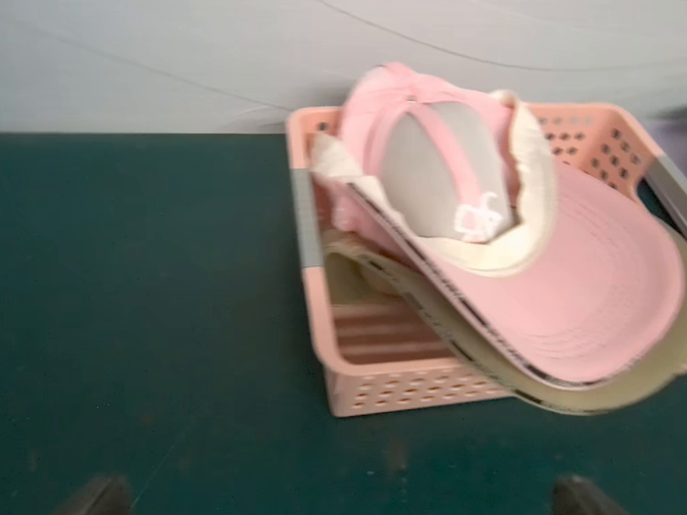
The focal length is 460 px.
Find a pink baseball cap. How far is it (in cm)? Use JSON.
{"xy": [552, 260], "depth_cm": 28.8}
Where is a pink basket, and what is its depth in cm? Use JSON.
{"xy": [392, 369], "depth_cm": 24.7}
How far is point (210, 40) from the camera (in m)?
0.41
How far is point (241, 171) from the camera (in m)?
0.43
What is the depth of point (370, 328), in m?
0.34
